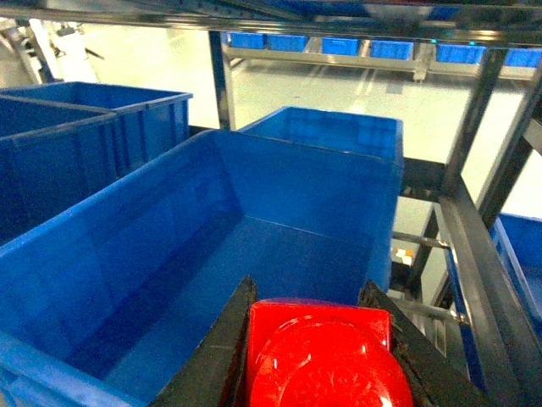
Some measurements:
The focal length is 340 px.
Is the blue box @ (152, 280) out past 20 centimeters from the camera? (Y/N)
Y.
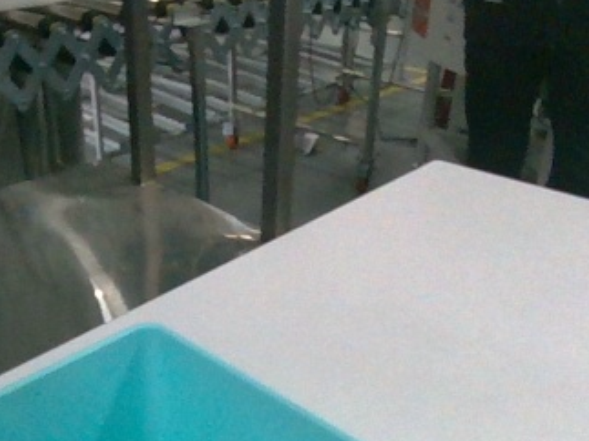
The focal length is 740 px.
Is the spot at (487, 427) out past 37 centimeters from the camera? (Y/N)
Y.
